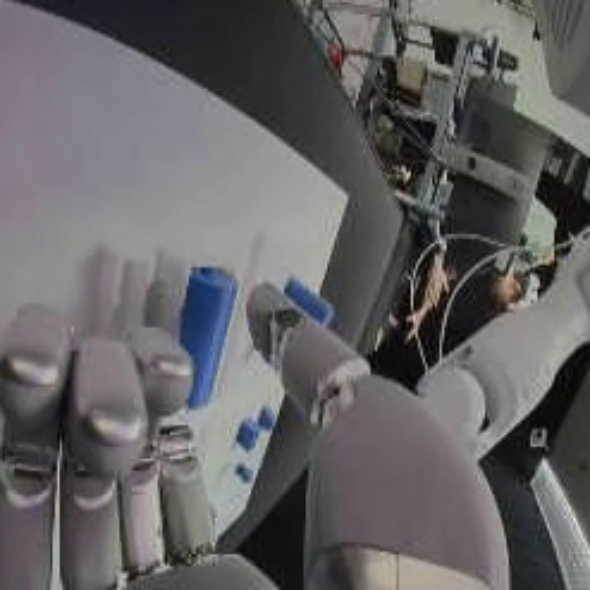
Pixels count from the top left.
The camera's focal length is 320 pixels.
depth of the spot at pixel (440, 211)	121 cm
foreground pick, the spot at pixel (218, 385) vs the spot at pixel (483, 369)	The spot at pixel (218, 385)
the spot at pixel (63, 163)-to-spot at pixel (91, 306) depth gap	3 cm
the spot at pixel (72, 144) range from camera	9 cm
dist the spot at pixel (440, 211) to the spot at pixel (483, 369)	95 cm
